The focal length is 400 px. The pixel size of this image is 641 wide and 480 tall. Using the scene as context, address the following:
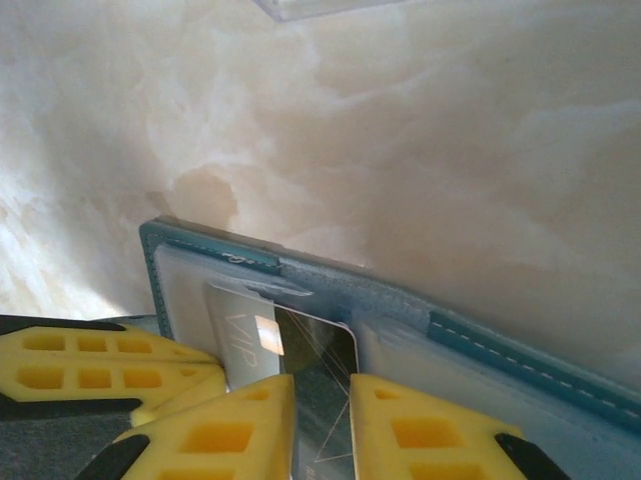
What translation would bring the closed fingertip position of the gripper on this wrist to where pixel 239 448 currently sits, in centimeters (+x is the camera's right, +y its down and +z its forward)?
(-1.5, 0.2, -2.3)

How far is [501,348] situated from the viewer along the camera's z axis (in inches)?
3.04

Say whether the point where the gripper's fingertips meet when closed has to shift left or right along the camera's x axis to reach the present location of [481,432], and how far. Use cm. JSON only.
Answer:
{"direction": "right", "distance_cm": 2.6}

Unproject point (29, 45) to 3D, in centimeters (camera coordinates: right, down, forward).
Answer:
(-9.8, -6.7, 13.1)

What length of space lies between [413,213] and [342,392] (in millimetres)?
47

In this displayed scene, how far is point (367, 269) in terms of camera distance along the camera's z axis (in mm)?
93

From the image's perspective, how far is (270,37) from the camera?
0.083m

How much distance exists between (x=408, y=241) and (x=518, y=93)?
3.5 centimetres

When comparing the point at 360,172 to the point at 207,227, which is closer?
the point at 360,172

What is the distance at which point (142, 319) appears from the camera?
0.511ft

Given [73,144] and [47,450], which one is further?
[73,144]

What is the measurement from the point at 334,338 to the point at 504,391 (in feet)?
0.122

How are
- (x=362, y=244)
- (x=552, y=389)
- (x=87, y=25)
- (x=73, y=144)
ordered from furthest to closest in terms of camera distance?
(x=73, y=144), (x=87, y=25), (x=362, y=244), (x=552, y=389)

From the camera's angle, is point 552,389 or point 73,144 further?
point 73,144

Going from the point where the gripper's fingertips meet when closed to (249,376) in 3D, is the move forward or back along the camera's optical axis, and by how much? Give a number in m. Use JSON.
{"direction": "forward", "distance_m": 0.026}

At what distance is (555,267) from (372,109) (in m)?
0.045

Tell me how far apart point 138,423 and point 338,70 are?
93mm

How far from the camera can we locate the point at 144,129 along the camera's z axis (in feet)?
0.382

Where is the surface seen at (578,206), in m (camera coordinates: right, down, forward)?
(0.043, -0.006, 0.065)

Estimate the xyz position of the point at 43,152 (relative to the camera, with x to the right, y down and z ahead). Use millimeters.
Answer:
(-110, -36, 154)

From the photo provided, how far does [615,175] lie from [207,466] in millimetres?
77

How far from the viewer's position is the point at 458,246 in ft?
0.260

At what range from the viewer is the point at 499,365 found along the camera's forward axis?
0.075 m

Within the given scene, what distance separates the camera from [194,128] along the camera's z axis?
10.5 cm

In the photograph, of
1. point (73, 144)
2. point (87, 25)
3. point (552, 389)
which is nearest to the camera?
point (552, 389)

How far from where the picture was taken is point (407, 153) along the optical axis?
0.077 m

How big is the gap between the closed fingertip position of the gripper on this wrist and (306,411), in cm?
1.5
